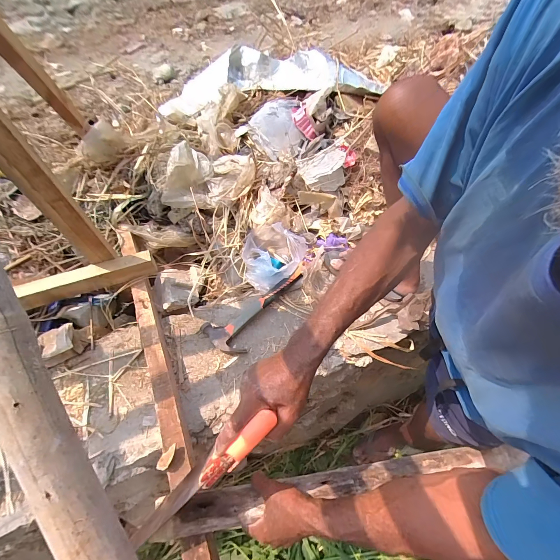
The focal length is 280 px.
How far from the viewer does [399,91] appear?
1.589ft

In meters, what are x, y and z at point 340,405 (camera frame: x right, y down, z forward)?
(0.191, 0.396, 0.898)

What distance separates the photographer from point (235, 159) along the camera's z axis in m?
0.962

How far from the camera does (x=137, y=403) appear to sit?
641 mm

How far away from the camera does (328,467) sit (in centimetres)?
109.8

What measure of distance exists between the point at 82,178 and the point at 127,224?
19.7cm

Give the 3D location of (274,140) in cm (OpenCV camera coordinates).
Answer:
(-2.1, -49.5, 101.0)

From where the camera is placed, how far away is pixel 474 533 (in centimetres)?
28.4

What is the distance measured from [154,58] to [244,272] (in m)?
1.623

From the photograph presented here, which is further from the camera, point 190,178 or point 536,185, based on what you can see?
point 190,178

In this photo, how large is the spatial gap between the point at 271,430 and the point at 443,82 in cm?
144.5

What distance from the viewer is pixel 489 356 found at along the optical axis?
26.4 centimetres

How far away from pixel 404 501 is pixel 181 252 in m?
0.855

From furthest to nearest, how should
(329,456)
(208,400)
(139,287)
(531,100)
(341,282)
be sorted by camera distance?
(329,456), (139,287), (208,400), (341,282), (531,100)

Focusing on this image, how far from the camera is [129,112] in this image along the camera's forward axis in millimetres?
1149

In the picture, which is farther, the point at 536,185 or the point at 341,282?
the point at 341,282

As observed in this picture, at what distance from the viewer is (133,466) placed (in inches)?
23.28

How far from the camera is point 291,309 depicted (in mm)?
773

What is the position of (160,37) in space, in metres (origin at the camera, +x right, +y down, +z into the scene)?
(-0.691, -1.398, 1.643)

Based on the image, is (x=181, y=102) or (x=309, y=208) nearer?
(x=309, y=208)

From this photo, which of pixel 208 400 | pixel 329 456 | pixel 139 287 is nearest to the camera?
pixel 208 400

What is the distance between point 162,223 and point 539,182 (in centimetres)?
90.3

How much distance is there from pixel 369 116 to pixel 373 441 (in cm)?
125.5
